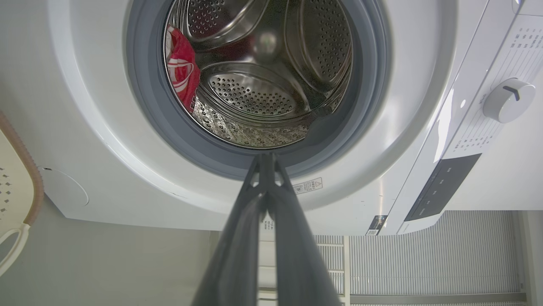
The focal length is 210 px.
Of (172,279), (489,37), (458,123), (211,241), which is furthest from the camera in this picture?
(211,241)

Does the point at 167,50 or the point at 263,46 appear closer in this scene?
the point at 167,50

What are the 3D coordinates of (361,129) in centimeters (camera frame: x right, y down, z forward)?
(13.2, -2.4, 30.2)

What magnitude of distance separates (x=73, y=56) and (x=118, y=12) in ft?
0.30

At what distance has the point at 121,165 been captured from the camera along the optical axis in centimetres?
34.6

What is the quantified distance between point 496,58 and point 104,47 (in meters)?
0.49

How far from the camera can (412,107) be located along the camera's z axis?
0.28 m

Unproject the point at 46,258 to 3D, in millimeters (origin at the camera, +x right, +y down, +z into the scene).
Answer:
(-504, 253, 436)

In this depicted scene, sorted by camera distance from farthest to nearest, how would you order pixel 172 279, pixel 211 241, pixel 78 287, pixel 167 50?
pixel 211 241, pixel 172 279, pixel 78 287, pixel 167 50

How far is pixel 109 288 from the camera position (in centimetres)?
61.1

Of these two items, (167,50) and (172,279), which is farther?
(172,279)

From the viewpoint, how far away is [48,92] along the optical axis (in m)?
0.28

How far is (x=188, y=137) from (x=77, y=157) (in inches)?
7.52

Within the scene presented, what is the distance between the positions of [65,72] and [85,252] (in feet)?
1.71

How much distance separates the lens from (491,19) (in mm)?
213

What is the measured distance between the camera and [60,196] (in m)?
0.41

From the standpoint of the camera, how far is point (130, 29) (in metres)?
0.25

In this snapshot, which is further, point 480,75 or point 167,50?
point 167,50

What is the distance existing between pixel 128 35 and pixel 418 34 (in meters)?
0.35

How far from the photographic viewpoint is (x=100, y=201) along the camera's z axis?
404mm

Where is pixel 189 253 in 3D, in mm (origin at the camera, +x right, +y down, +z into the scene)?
(-474, 626, 1206)

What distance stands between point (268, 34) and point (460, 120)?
1.864 ft

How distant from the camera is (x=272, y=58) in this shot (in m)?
0.69
